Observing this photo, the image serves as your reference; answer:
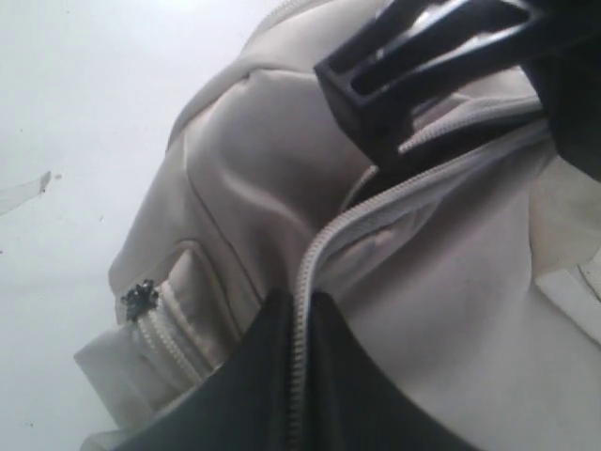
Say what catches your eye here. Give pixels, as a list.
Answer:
- dark slit (451, 141)
- side pocket (178, 329)

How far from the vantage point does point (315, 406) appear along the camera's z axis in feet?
0.243

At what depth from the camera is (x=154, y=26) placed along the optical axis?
38.6 cm

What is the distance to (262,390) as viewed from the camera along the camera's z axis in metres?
0.074

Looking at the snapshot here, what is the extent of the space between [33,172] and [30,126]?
0.037 meters

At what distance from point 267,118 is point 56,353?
220 mm

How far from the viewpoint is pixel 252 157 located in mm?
137

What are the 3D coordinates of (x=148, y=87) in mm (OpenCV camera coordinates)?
(-117, -92, 362)

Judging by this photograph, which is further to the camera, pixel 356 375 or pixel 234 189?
pixel 234 189

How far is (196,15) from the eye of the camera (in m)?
0.401

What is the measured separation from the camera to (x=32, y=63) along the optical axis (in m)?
0.351

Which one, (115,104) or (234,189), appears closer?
(234,189)

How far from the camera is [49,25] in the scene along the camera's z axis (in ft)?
1.202

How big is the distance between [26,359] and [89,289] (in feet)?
0.163

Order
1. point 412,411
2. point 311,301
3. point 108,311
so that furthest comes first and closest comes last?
point 108,311
point 311,301
point 412,411

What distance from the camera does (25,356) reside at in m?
0.270

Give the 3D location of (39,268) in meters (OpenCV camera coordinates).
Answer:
(-0.162, 0.039, 0.292)

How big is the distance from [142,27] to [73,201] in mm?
161
